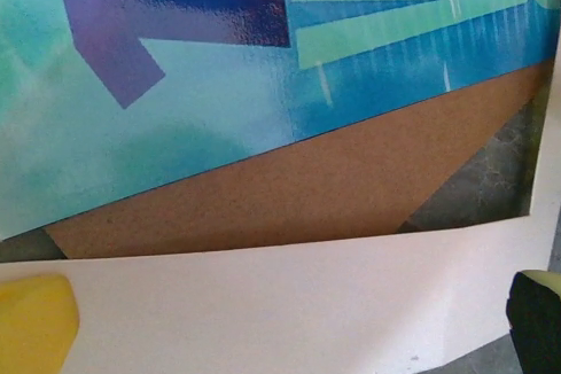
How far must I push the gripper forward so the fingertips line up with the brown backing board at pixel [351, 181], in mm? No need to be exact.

45

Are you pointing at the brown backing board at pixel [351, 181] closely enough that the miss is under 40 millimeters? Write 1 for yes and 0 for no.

1

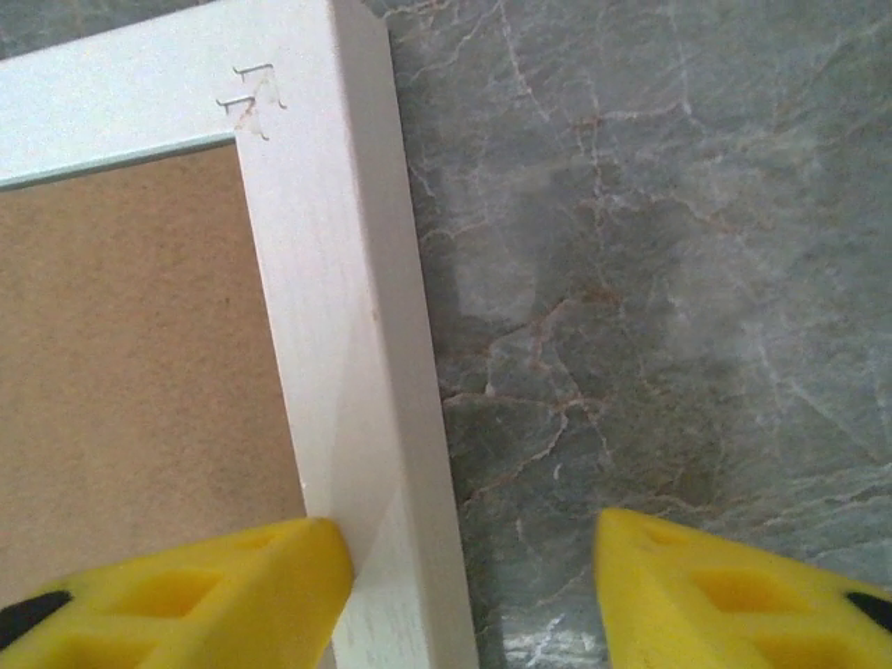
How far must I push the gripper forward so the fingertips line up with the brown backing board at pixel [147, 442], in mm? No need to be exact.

21

